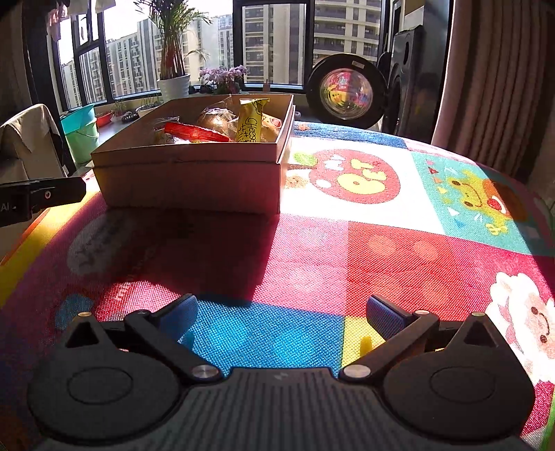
Work out how far the spot at (395, 124) is from the round washer door at (347, 92). Roughly is fine. Around 43 centimeters.
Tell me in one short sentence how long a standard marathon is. A standard marathon is about 42.2 kilometres long.
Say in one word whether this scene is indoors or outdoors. Indoors
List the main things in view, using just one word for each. Box, packets, plant, flowers, windows, buildings, curtain, gripper
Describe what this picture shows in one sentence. A black gripper reaches over a colourful patterned surface toward a brown box holding several packets, with windows, plants and tall buildings behind.
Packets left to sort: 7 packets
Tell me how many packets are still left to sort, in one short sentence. There are 7 packets left to sort.
